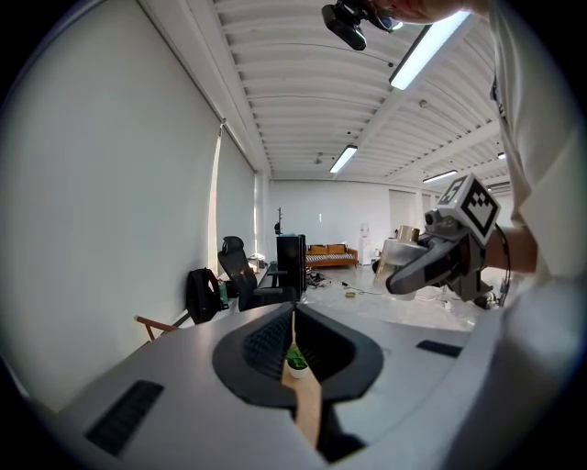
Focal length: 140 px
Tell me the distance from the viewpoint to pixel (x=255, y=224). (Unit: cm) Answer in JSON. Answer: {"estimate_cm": 327}
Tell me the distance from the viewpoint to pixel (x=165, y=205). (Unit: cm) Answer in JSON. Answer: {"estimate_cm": 79}
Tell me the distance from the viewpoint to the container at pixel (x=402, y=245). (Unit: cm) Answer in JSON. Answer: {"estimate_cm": 15}
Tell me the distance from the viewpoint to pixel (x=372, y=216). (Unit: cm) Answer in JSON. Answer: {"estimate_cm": 429}
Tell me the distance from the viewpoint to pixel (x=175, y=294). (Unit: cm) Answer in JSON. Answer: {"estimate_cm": 86}
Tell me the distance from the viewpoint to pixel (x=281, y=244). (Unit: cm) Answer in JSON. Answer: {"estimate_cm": 218}
